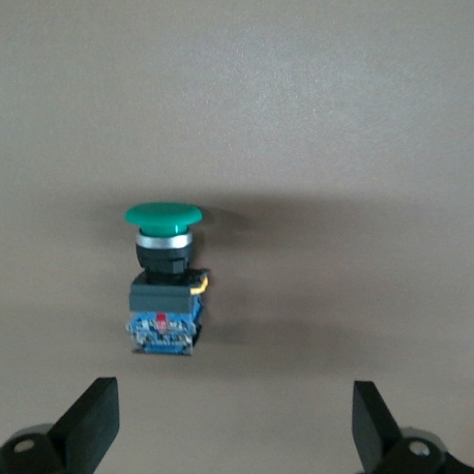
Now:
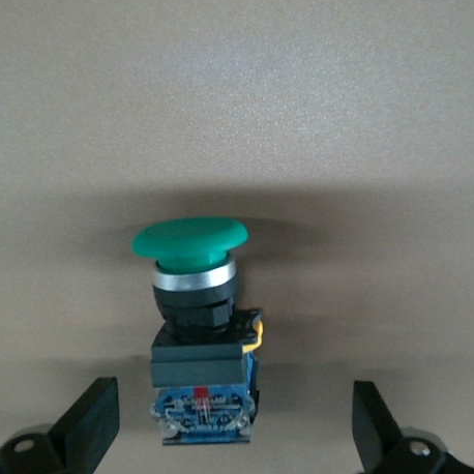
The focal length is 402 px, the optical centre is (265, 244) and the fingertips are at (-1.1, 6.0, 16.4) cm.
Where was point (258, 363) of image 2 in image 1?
[204, 307]
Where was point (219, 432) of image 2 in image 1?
[171, 346]
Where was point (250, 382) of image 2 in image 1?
[195, 316]
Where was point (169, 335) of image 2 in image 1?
[143, 279]
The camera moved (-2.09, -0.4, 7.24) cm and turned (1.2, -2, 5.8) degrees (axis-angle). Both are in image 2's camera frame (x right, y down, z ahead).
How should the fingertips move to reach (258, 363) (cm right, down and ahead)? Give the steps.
In image 1: (204, 307)
Lens distortion: small
Corrected for the turn = (204, 307) rotated by (-1.2, 2, -5.8) degrees = (225, 320)
Parallax in y = 320 - 363 = -43 px
Pixels from centre = 320 - 244 = 76 px
Depth = (focal length · move down - pixels from centre · move ahead) / parallax = (402 · (-0.4) - 76 · 7.24) / (-43) = (-160.8 - 550.24) / (-43) = -711.04 / (-43) = 16.5 cm
Right of the camera = (x - centre x) · depth / focal length = (258 - 265) · 16.5 / 402 = -0.3 cm
Down from the camera = (y - centre y) · depth / focal length = (363 - 244) · 16.5 / 402 = 4.9 cm
Offset = (right, down, depth) - fingertips = (-0.3, 4.9, 16.5) - (-1.1, 6.0, 16.4) = (0.8, -1.1, 0.1) cm
Is that point where the fingertips would close? maybe
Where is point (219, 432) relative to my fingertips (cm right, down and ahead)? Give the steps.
In image 1: (171, 346)
Lens distortion: small
Corrected for the turn = (171, 346) rotated by (-1.2, 2, -5.8) degrees = (196, 363)
Parallax in y = 363 - 432 = -69 px
Pixels from centre = 363 - 244 = 119 px
Depth = (focal length · move down - pixels from centre · move ahead) / parallax = (402 · (-0.4) - 119 · 7.24) / (-69) = (-160.8 - 861.56) / (-69) = -1022.36 / (-69) = 14.8 cm
Right of the camera = (x - centre x) · depth / focal length = (219 - 265) · 14.8 / 402 = -1.7 cm
Down from the camera = (y - centre y) · depth / focal length = (432 - 244) · 14.8 / 402 = 6.9 cm
Offset = (right, down, depth) - fingertips = (-1.7, 6.9, 14.8) - (-1.1, 6.0, 16.4) = (-0.6, 0.9, -1.6) cm
Is that point where the fingertips would close? yes
